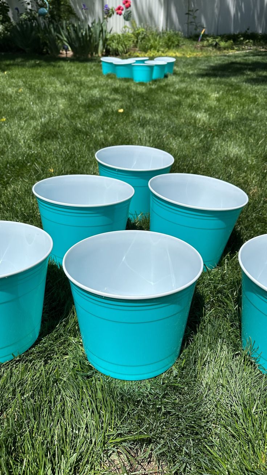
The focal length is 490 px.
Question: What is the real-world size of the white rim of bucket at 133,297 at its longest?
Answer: Around 25.6 cm, longest side.

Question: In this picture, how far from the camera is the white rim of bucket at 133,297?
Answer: The depth is 90.9 cm.

